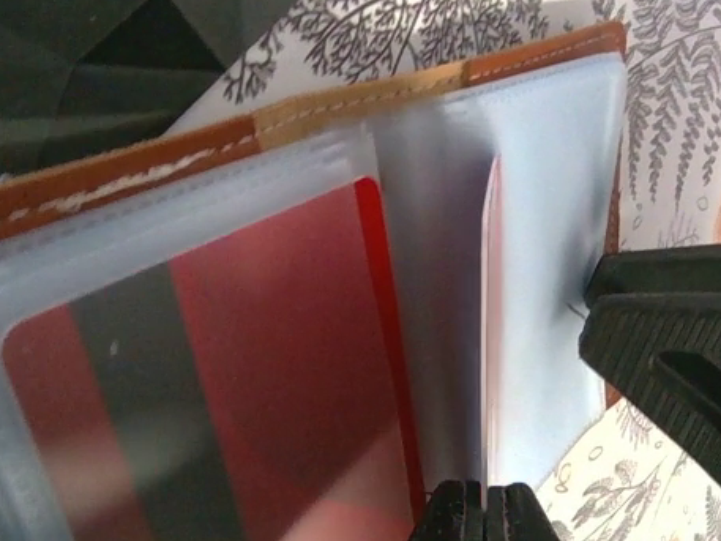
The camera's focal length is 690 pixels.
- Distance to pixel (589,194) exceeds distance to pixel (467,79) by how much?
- 0.026 m
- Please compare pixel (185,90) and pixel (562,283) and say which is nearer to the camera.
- Pixel (185,90)
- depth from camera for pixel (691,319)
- 0.128 m
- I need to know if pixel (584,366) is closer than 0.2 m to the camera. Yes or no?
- Yes
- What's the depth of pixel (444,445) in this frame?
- 0.128 m
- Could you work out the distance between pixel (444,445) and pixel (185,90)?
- 0.077 m
